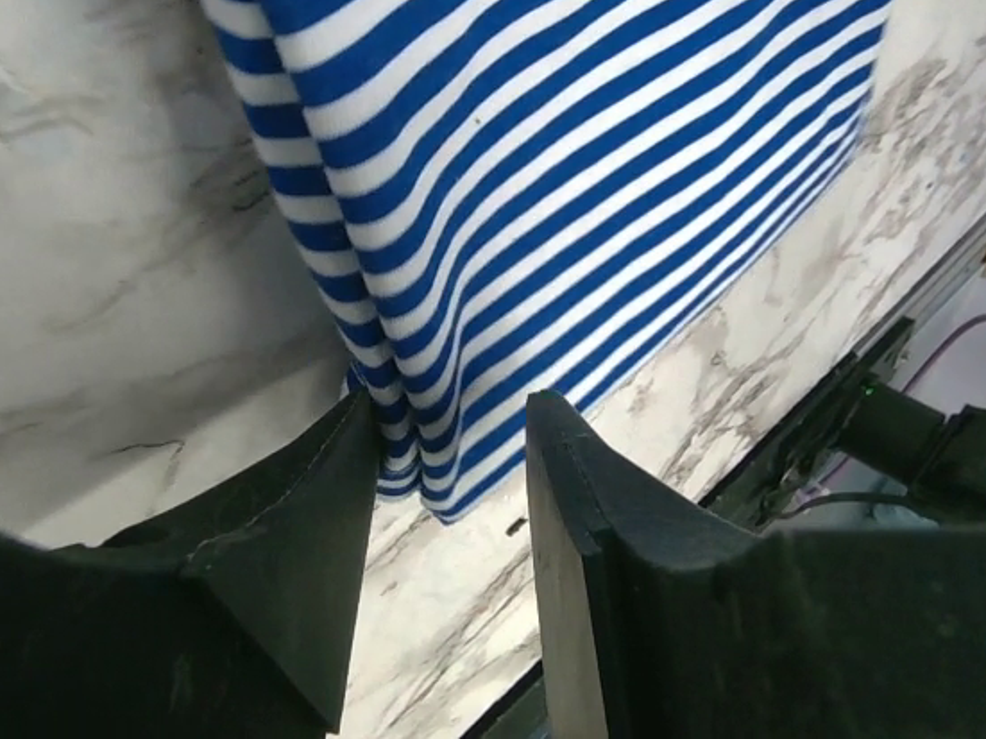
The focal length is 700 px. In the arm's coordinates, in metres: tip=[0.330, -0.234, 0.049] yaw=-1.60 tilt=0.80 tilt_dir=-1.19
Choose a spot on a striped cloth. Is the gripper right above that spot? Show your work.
Striped cloth: at (544, 104)
Spot straight below the gripper: (457, 406)
Gap right in the picture ≈ 0.029 m
Gap up in the picture ≈ 0.057 m
Picture right, in the arm's axes = (cos(yaw), sin(yaw)) = (cos(-1.60), sin(-1.60)) = (-0.029, -1.000)
Picture up, in the arm's axes = (-sin(yaw), cos(yaw)) = (1.000, -0.029)
Move = gap right · picture right + gap up · picture up = 0.029 · (-0.029, -1.000) + 0.057 · (1.000, -0.029) = (0.056, -0.031) m
Goal = tip + move = (0.330, -0.234) + (0.056, -0.031) = (0.386, -0.265) m
Length of the move = √(0.056² + (-0.031)²) = 0.064 m
Lined up (within 0.02 m)? 0.064 ≥ 0.02, so no
